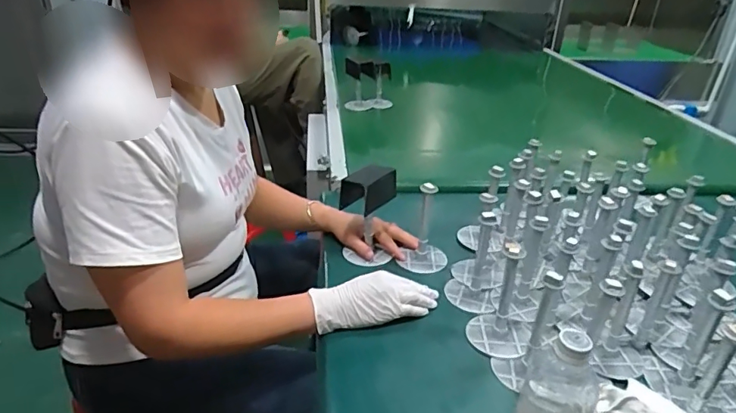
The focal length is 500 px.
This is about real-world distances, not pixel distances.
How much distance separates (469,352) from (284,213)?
0.474m

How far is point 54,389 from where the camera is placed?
1.526 m

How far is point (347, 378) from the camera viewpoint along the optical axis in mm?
654

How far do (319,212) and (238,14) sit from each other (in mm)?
410

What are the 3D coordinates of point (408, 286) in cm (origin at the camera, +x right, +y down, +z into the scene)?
(6.4, 12.5, 78.3)

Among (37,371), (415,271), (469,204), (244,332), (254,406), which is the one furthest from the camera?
(37,371)

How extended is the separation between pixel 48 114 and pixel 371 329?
0.503 m

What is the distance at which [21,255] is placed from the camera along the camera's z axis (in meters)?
1.845

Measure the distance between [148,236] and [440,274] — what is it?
486 millimetres

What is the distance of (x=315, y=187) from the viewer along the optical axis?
4.522 ft

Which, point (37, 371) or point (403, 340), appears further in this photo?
point (37, 371)

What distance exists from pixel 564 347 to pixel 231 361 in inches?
22.03

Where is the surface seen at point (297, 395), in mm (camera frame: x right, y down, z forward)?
(-107, 288, 762)

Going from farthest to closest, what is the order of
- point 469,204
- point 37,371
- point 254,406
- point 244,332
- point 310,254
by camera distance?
1. point 37,371
2. point 469,204
3. point 310,254
4. point 254,406
5. point 244,332

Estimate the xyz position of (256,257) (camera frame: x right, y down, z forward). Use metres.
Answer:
(-0.244, 0.112, 1.090)

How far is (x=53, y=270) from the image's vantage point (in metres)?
0.742

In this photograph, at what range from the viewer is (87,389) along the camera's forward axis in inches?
31.34

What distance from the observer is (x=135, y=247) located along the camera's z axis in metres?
0.610

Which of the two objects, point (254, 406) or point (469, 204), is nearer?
point (254, 406)

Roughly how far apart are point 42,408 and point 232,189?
1.226 m

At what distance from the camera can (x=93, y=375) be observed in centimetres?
78.7

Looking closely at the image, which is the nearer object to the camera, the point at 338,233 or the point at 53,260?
the point at 53,260

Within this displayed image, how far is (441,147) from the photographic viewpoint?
2.611m
